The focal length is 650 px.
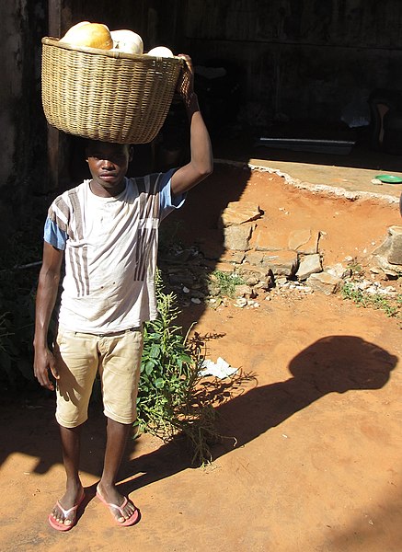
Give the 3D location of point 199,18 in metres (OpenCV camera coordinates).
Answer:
(-0.04, -5.24, 13.34)

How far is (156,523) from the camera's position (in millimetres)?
3152

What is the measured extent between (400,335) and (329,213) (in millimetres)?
2757

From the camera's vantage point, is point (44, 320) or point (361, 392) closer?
point (44, 320)

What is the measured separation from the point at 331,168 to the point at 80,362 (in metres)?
7.40

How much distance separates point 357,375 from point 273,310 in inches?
49.7

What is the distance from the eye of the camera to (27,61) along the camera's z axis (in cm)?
624

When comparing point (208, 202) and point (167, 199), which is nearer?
point (167, 199)

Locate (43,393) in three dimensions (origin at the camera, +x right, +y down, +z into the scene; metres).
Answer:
(-1.01, 0.75, 4.19)

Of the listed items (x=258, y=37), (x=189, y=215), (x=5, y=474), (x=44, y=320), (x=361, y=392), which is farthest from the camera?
(x=258, y=37)

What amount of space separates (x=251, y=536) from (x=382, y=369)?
218 cm

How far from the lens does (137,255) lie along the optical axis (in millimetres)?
2838

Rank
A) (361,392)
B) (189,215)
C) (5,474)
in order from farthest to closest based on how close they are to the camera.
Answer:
(189,215) > (361,392) > (5,474)

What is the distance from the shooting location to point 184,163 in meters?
9.62

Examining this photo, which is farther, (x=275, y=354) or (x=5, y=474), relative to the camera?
(x=275, y=354)

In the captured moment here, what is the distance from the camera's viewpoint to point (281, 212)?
7977 millimetres

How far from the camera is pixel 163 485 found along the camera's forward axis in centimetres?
343

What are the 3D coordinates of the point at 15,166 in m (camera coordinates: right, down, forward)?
(-1.80, -1.06, 6.32)

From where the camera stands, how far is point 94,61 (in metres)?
2.59

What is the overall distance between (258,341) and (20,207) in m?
2.82

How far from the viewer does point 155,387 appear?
3.95 metres

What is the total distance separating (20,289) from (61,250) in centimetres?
227

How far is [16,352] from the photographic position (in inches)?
161
